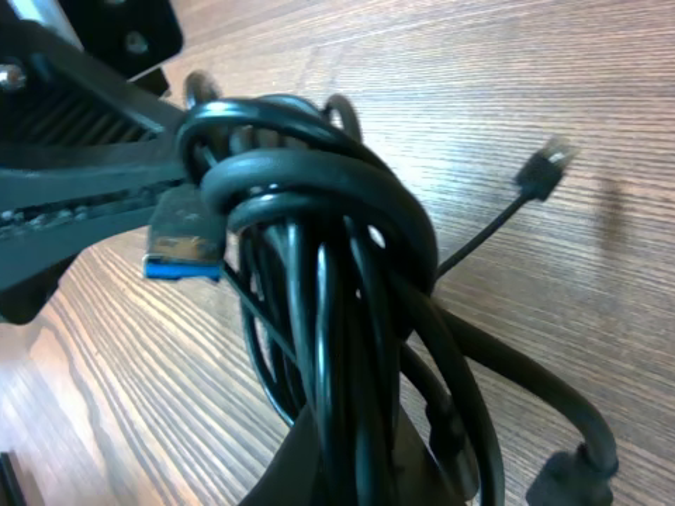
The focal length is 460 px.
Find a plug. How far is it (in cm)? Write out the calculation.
Pixel: (539, 176)
Opposite edges: (524, 196), (565, 141)
Size in the image = sqrt((565 - 524)^2 + (196 - 141)^2) = 69 px
Real size ≈ 3.1 cm
Distance = focal length * real size / size in the image = 460 * 3.1 / 69 = 20.7 cm
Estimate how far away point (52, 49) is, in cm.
12.1
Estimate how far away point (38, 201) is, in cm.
10.8
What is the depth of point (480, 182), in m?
0.225
